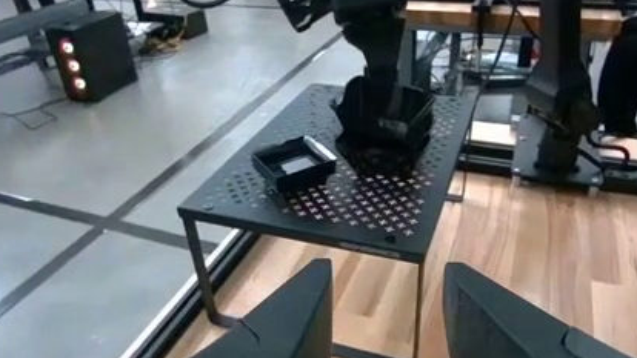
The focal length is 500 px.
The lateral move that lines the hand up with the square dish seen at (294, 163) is 7 centimeters left.
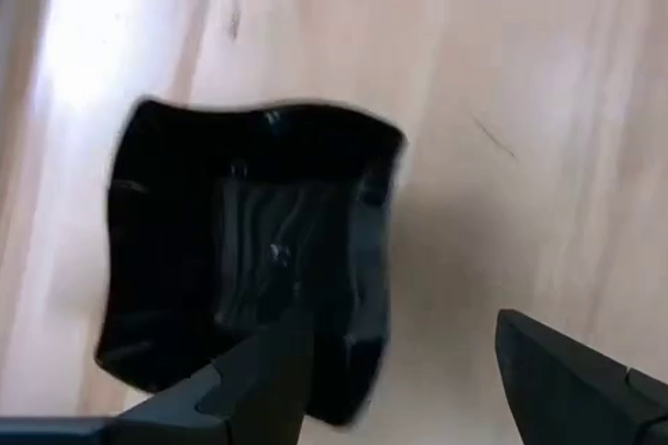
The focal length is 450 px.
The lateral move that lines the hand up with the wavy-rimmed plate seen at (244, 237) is 6 centimeters left.
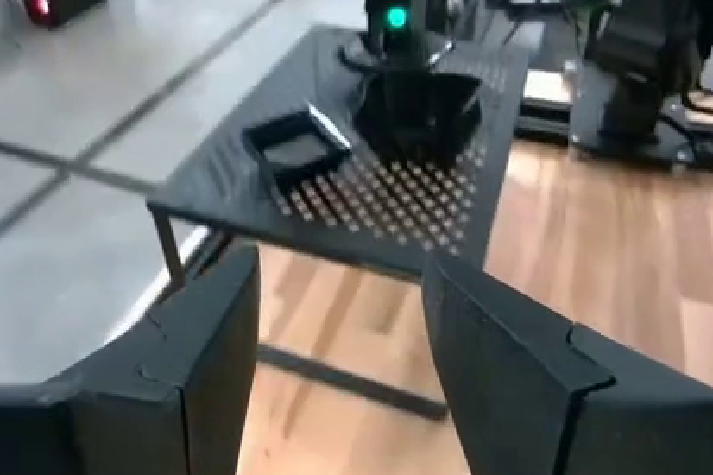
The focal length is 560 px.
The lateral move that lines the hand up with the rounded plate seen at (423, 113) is 8 centimeters right.
